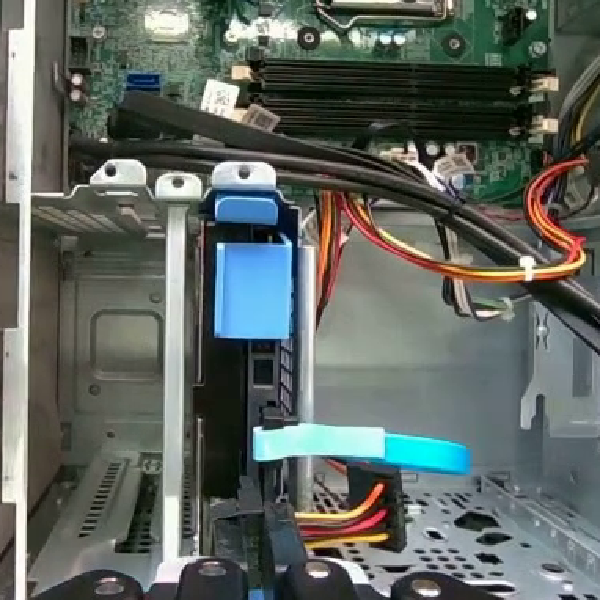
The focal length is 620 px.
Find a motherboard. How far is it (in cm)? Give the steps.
Pixel: (321, 14)
Edges: (69, 47), (547, 47)
Size in pixels = 547 − 69 = 478 px
Actual size ≈ 24.1 cm
Distance = focal length × actual size ÷ size in pixels = 620 × 24.1 ÷ 478 = 31.3 cm
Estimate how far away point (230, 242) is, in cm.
17.4
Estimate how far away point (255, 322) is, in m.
0.169
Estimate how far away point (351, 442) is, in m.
0.162
